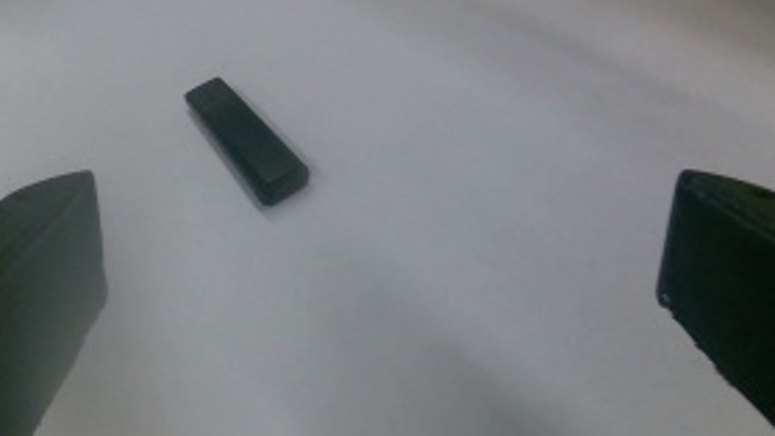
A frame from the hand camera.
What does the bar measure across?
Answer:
Looks like 0.7 inches.
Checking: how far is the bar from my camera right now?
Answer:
It's roughly 8.1 inches from the lens.
